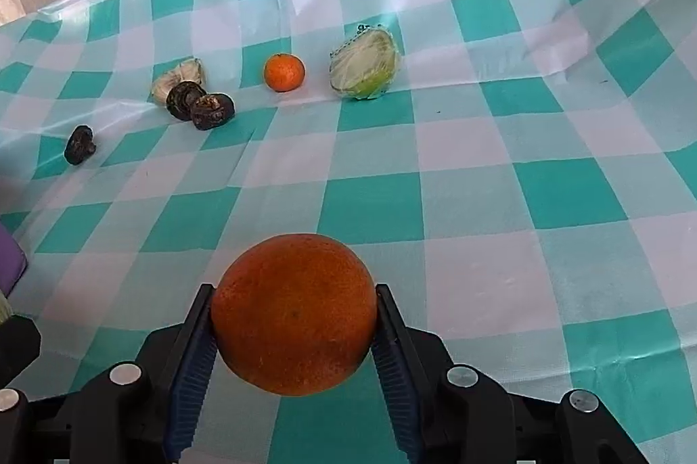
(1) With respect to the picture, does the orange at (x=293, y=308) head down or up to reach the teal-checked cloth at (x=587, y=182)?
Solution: Up.
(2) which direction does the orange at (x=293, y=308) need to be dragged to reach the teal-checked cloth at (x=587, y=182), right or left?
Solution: Right.
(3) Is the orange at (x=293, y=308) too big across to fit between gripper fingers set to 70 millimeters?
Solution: Nope.
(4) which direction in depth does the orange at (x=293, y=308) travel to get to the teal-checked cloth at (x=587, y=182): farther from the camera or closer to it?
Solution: Farther.
